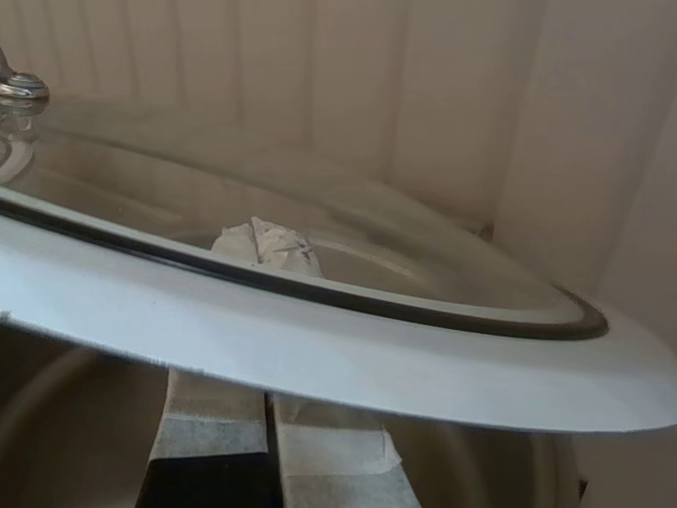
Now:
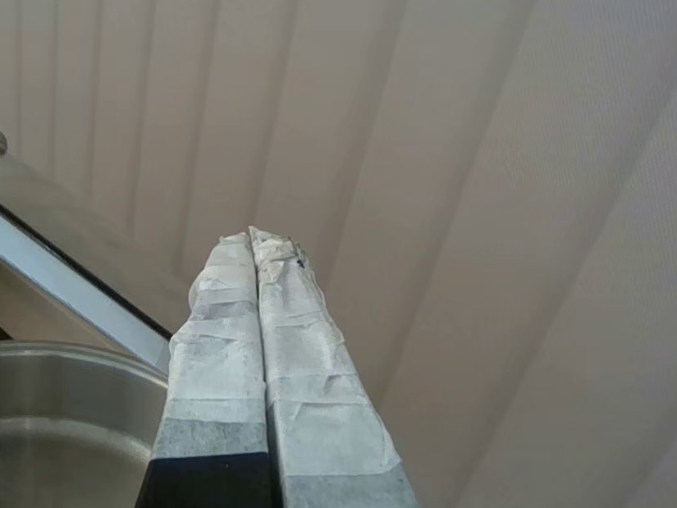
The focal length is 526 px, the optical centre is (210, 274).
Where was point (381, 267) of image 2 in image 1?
[620, 21]
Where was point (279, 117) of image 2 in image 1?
out of view
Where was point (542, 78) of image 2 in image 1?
out of view
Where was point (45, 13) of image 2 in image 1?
out of view
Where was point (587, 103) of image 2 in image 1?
out of view
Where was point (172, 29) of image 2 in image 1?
out of view
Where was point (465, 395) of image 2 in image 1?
out of view
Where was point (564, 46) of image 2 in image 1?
out of view
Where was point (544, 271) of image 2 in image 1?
out of view
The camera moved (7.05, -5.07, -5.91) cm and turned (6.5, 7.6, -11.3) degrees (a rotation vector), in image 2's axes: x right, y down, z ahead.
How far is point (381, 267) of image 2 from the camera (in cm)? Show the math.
In image 1: (620, 21)
Lens distortion: too large to triangulate
Depth ≈ 35.3 cm
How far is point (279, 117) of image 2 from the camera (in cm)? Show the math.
In image 1: out of view, so can't triangulate
Depth ≈ 37.5 cm
